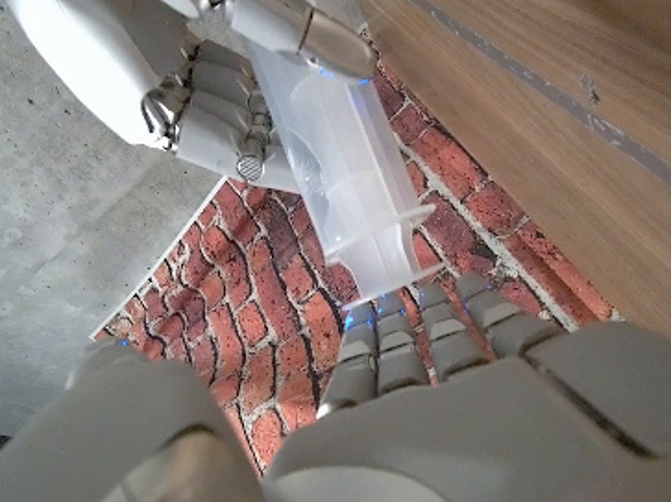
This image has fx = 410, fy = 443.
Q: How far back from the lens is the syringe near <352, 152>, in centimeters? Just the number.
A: 18.6
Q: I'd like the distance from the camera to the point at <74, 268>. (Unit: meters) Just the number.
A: 1.001
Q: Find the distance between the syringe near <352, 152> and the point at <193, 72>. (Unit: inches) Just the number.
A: 3.9
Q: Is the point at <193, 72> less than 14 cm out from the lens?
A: no
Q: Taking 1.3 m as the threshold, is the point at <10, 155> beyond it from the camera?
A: no
